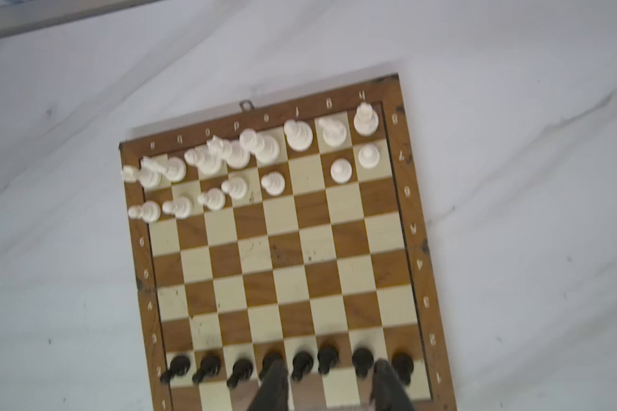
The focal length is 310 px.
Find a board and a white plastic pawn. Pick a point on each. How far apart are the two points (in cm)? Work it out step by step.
Board: at (293, 270), depth ≈ 24.1 cm
White plastic pawn: at (177, 206), depth ≈ 24.5 cm
Gap in the image plane ≈ 10.1 cm
Depth gap = 24.5 - 24.1 = 0.4 cm
Straight-line distance = √(gap in the image plane² + depth gap²) = √(10.1² + 0.4²) = 10.1 cm
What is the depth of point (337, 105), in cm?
23.8
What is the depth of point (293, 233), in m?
0.242
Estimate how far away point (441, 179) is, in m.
0.238
